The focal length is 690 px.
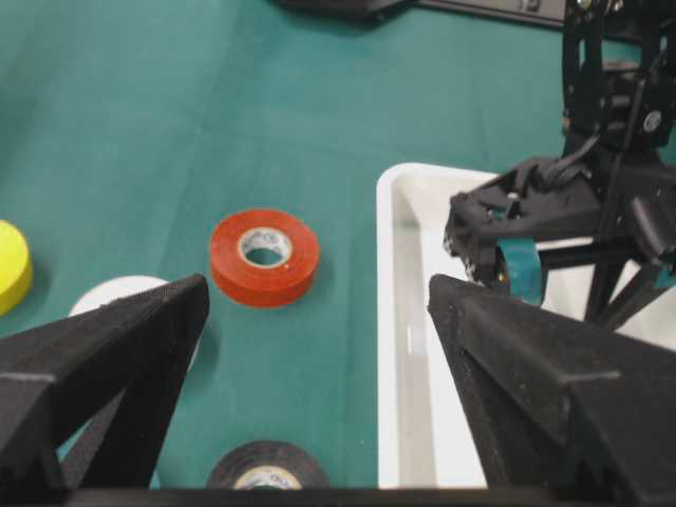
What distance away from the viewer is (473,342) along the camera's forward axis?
12.3 cm

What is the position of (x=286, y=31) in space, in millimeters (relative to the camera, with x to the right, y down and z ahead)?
(-47, -224, 661)

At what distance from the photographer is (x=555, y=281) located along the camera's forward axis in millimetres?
500

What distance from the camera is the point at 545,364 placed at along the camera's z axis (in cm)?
9.2

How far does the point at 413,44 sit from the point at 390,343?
1.289 feet

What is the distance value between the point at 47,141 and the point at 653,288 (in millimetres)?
426

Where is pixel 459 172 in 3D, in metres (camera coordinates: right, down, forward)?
(0.090, -0.066, 0.497)

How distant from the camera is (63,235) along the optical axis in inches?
18.01

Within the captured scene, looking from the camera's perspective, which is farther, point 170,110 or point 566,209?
point 170,110

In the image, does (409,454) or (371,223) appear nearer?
(409,454)

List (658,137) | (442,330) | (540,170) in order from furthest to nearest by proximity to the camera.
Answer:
(540,170), (658,137), (442,330)

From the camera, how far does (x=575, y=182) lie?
0.338 m

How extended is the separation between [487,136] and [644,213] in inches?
12.17

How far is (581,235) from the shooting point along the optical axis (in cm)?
33.4

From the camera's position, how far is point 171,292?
131 mm

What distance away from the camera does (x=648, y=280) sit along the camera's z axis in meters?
0.314

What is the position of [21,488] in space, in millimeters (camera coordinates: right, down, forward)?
(-36, 26, 79)

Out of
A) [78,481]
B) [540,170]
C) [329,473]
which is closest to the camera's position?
[78,481]

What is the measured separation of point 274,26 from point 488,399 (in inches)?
23.64

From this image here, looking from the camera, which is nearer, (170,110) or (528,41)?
(170,110)

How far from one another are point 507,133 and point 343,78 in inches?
6.11

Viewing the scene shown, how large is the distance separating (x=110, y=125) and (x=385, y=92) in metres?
0.241

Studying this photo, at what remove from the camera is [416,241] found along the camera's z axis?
500 millimetres
